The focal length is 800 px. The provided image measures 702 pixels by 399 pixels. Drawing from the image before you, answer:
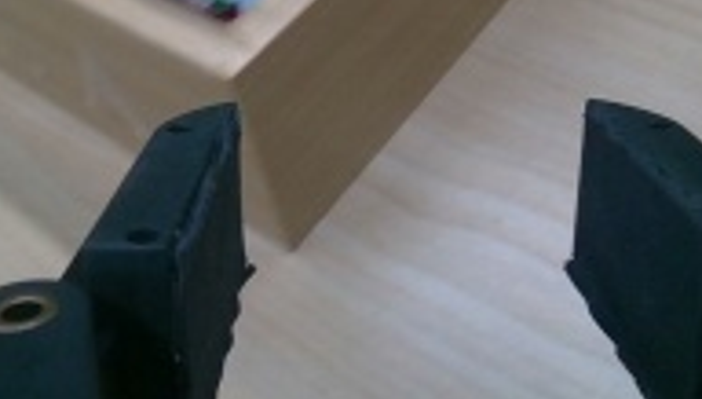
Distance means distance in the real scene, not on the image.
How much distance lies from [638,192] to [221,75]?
0.11 metres

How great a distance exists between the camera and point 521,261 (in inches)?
8.77

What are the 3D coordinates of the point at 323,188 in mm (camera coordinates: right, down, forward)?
(-8, -3, 229)

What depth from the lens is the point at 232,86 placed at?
6.86 inches

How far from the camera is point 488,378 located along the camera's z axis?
206 mm

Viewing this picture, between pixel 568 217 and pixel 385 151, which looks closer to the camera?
pixel 568 217

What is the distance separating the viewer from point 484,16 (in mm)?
269

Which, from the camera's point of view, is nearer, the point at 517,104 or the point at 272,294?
the point at 272,294

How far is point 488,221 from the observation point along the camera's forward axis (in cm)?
23.1

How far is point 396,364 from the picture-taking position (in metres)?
0.21

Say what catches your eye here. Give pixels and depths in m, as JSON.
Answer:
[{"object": "open wooden tea box", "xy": [378, 34], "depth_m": 0.215}]

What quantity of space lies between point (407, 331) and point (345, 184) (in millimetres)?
49

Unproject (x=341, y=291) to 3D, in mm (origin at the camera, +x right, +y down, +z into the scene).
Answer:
(-2, 25, 224)

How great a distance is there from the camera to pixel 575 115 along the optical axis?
248 mm

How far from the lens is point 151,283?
0.07m

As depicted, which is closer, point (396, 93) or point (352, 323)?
point (352, 323)

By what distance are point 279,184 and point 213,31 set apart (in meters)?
0.05

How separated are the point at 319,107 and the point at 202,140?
0.12 metres
